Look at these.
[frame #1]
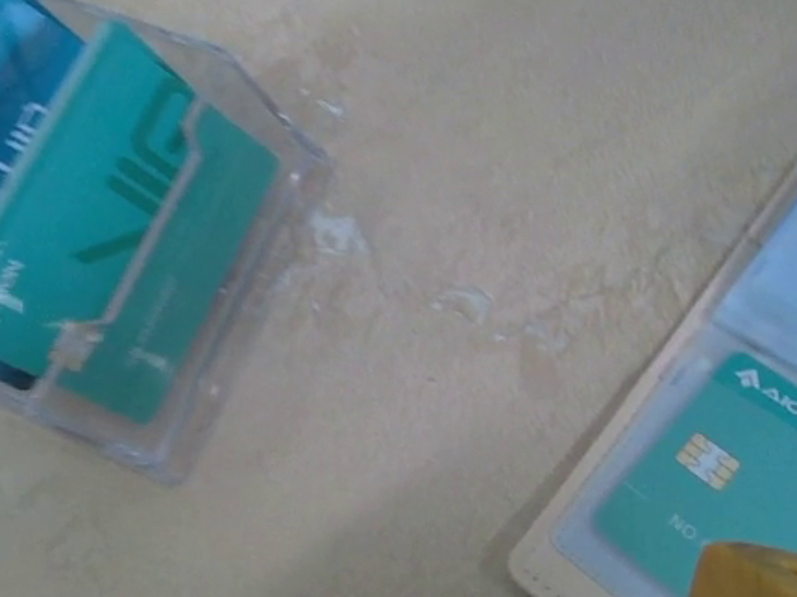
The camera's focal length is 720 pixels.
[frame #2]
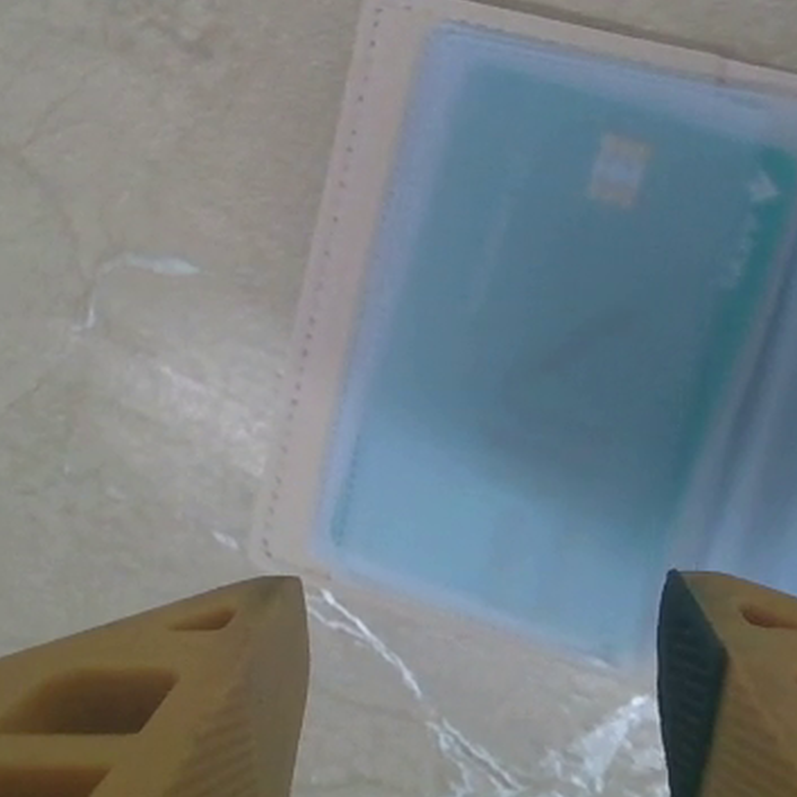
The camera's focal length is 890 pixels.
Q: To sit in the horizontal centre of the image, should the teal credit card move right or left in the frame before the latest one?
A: Right
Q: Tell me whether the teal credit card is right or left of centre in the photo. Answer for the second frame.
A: Right
